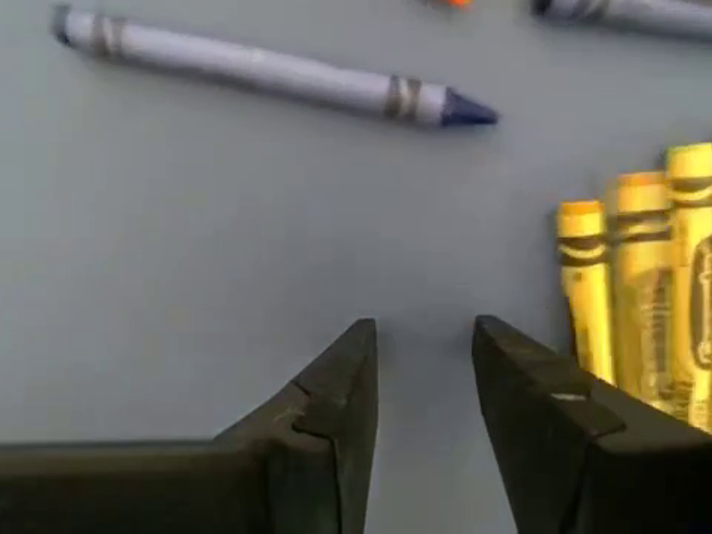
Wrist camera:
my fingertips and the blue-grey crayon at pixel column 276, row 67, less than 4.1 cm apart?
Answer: No.
